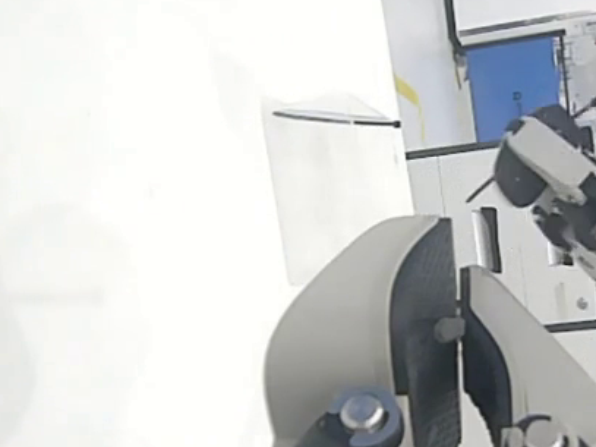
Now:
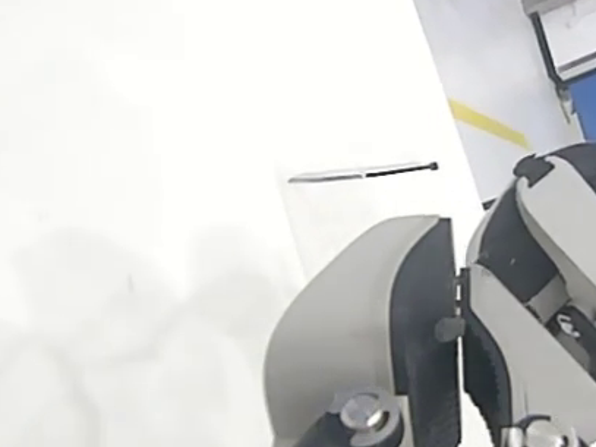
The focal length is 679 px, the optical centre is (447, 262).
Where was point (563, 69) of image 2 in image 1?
[463, 34]
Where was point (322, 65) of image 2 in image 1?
[299, 1]
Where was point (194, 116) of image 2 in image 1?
[205, 37]
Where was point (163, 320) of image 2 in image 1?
[173, 233]
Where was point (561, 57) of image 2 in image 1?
[464, 22]
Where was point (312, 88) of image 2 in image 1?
[289, 23]
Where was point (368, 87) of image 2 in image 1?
[329, 29]
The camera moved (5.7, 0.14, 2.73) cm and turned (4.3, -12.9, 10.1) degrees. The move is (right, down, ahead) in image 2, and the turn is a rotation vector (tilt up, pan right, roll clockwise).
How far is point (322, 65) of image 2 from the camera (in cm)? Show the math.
Same point in image 1: (299, 1)
Lens distortion: small
With the camera's turn undone = (299, 1) rotated by (-4.3, 12.9, -10.1) degrees = (419, 80)
Parallax in x = 419 - 322 = 97 px
Pixels from centre = 419 - 447 = -28 px
Depth = (focal length * move right - pixels from centre * move ahead) / parallax = (679 * 5.7 - (-28) * 2.73) / 97 = (3870.3 - (-76.44)) / 97 = 3946.74 / 97 = 40.7 cm
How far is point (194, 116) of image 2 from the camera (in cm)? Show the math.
Same point in image 1: (205, 37)
Lens distortion: small
With the camera's turn undone = (205, 37) rotated by (-4.3, 12.9, -10.1) degrees = (341, 132)
Parallax in x = 341 - 194 = 147 px
Pixels from centre = 341 - 447 = -106 px
Depth = (focal length * move right - pixels from centre * move ahead) / parallax = (679 * 5.7 - (-106) * 2.73) / 147 = (3870.3 - (-289.38)) / 147 = 4159.68 / 147 = 28.3 cm
